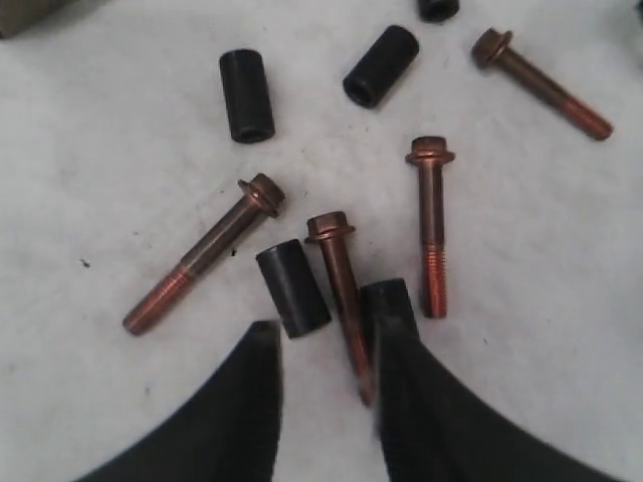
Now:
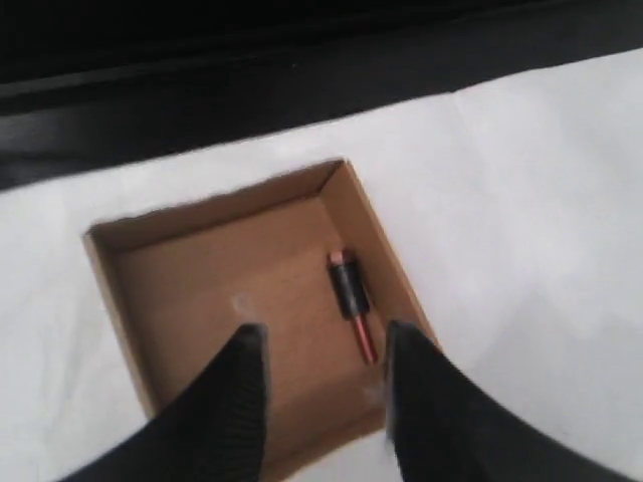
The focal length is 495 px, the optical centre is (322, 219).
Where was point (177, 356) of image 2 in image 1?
out of view
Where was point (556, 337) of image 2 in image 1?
out of view
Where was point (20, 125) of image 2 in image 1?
out of view
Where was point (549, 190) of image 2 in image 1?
out of view
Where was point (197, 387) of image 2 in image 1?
on the gripper
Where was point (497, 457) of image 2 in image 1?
on the gripper
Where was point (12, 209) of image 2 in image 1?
out of view
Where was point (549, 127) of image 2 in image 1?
out of view
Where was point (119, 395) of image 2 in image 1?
out of view
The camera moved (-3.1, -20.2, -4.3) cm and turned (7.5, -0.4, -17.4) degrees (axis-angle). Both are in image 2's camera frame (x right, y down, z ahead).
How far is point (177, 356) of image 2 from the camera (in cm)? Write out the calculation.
In image 1: out of view, so can't triangulate
Depth ~ 26.5 cm
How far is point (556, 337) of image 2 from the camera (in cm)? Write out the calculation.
In image 1: out of view, so can't triangulate
Depth ~ 33.0 cm
